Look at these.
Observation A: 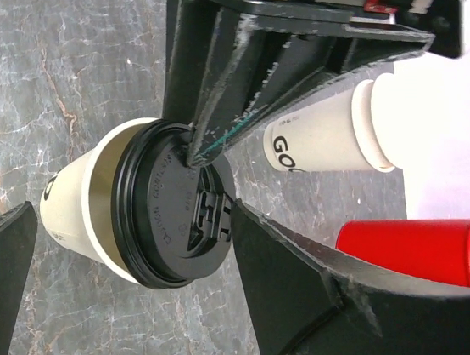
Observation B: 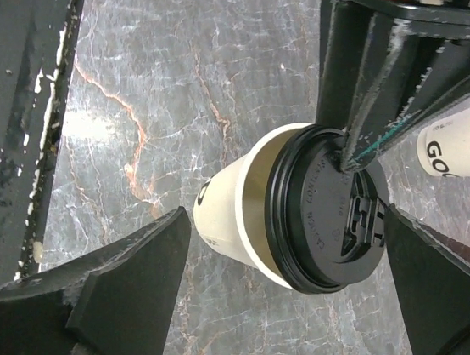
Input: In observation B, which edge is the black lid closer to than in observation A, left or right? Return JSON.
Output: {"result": "right"}
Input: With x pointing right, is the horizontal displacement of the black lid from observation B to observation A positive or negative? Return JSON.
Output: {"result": "negative"}
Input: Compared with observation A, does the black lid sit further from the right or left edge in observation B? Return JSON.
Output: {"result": "left"}
